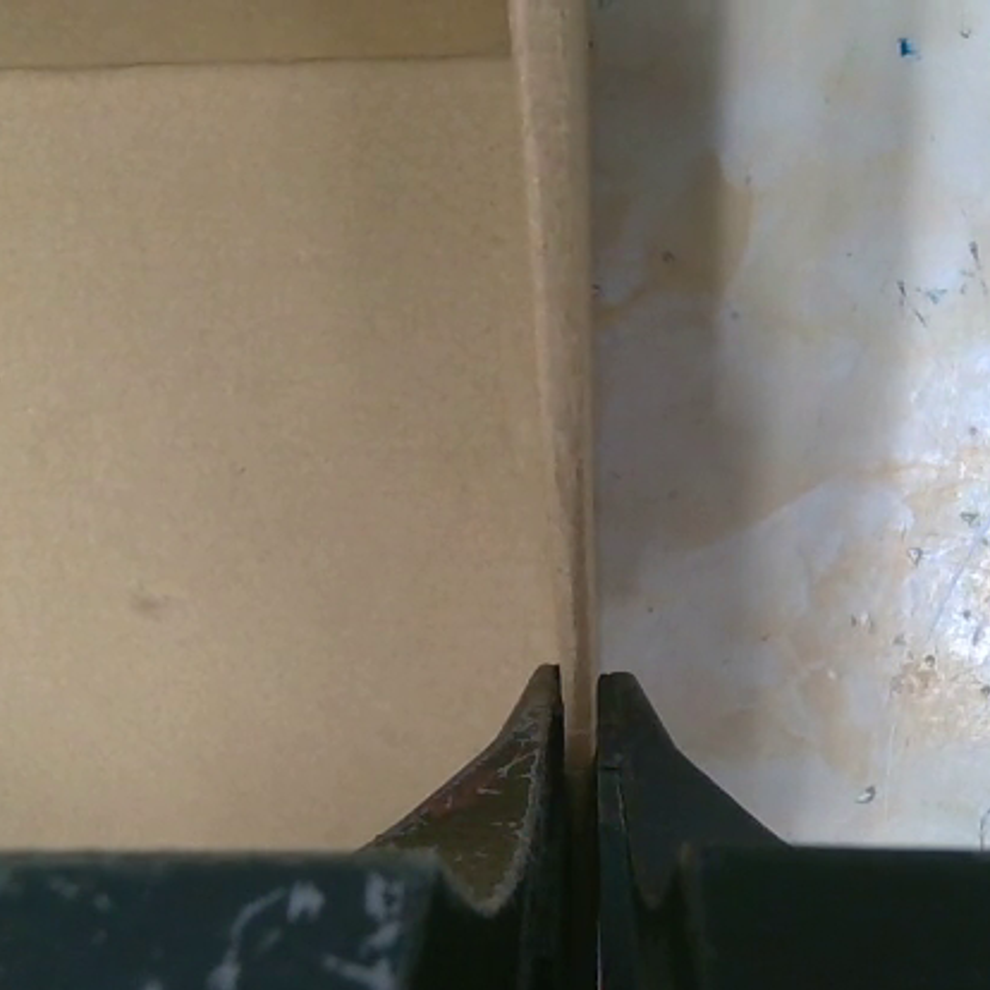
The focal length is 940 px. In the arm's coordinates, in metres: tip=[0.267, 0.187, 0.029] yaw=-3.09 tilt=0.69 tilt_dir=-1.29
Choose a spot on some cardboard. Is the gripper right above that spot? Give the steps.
Cardboard: at (214, 345)
Where the gripper would land: (601, 676)
Offset right in the image ≈ -0.065 m
Offset up in the image ≈ 0.056 m
Image right, in the arm's axes = (cos(yaw), sin(yaw)) = (cos(-3.09), sin(-3.09)) = (-0.999, -0.052)
Image up, in the arm's axes = (-sin(yaw), cos(yaw)) = (0.052, -0.999)
Move = offset right · image right + offset up · image up = -0.065 · (-0.999, -0.052) + 0.056 · (0.052, -0.999) = (0.068, -0.053) m
Goal = tip + move = (0.267, 0.187) + (0.068, -0.053) = (0.335, 0.134) m
Distance to move = √(0.068² + (-0.053)²) = 0.086 m
Lined up (within 0.02 m)? 0.086 ≥ 0.02, so no
